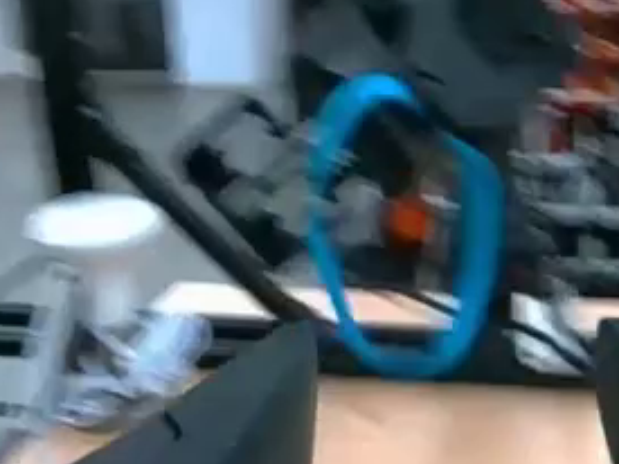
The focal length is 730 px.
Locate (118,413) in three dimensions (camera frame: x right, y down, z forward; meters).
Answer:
(-0.148, 0.143, 0.589)

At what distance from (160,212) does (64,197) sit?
85mm

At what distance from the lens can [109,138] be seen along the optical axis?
619 millimetres

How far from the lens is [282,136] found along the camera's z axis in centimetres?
25.3

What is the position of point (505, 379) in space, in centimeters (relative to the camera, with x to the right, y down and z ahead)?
(16.9, 12.7, 61.0)

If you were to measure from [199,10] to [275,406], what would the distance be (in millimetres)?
5564

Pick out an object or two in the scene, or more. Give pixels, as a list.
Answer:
- blue ring [404,255]

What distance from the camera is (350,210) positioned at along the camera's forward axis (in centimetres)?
24.8

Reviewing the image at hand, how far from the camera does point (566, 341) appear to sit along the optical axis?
0.610m

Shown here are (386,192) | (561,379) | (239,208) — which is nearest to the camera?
(386,192)

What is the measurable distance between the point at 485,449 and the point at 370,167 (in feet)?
1.230

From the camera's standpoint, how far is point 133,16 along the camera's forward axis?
5406 millimetres

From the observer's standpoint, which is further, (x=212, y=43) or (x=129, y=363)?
(x=212, y=43)

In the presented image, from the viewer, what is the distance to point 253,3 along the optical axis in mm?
5312

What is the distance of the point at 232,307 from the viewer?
2.445 ft

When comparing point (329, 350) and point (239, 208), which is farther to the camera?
point (329, 350)

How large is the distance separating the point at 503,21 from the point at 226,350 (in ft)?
1.697

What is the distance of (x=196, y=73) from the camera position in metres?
5.489
